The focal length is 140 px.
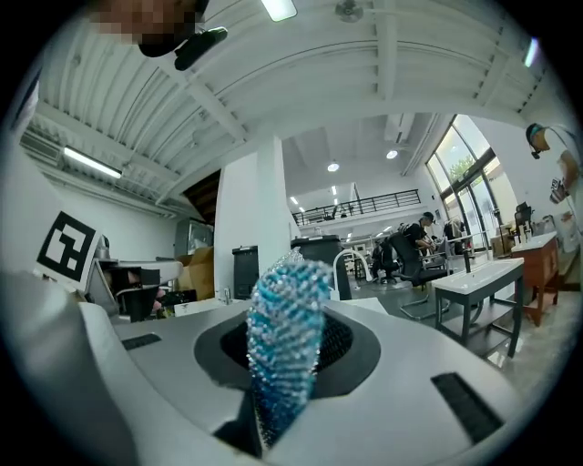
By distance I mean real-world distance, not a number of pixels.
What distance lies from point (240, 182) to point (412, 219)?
6723mm

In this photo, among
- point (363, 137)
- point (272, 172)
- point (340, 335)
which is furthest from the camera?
point (363, 137)

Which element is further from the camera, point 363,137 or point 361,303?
point 363,137

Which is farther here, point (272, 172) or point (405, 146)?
point (405, 146)

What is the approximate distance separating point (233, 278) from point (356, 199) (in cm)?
626.6

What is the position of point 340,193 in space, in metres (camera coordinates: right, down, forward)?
(2.309, -1.818, 6.188)

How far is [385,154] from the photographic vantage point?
4597 millimetres

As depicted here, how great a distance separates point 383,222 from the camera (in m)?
5.327

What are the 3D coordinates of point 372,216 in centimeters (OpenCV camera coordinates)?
(356.1, -68.7, 555.1)

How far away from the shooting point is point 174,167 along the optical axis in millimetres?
2017

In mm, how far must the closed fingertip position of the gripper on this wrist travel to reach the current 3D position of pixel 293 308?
38

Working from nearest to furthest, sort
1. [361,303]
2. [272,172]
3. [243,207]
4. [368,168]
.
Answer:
[361,303] → [272,172] → [243,207] → [368,168]

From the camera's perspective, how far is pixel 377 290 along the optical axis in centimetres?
257.3

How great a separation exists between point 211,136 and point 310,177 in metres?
4.924

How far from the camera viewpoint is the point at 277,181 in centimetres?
126.8

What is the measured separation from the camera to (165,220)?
3254mm

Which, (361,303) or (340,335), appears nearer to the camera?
(340,335)

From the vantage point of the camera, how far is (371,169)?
5307 mm

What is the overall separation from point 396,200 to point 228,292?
705.4cm

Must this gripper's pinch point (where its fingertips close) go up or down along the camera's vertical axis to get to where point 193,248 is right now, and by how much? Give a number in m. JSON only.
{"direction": "down", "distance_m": 0.238}

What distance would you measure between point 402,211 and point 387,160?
92.82 inches

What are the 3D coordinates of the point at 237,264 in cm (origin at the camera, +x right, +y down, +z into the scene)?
(-65.7, 39.8, 157.8)

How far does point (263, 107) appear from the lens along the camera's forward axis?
136.4 centimetres

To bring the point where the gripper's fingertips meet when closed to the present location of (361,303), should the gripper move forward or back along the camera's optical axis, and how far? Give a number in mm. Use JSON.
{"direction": "forward", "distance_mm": 623}

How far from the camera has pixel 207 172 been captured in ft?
6.763

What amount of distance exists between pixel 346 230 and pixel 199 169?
567.6 centimetres

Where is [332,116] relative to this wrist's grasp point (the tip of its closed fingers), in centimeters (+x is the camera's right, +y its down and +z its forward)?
(48.8, -141.9, 121.1)
